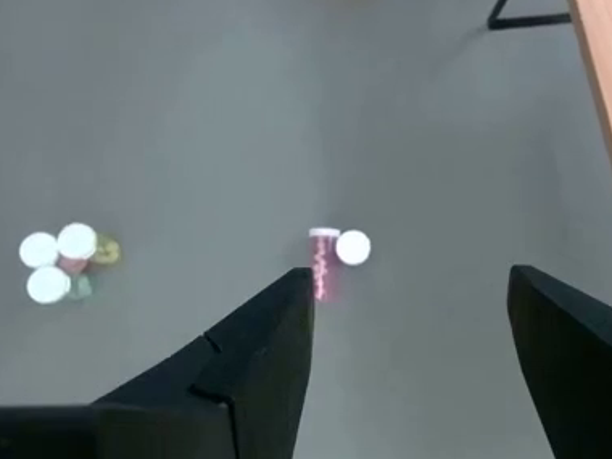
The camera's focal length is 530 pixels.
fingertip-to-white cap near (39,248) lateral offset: 25.6 cm left.
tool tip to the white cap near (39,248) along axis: 25.1 cm.
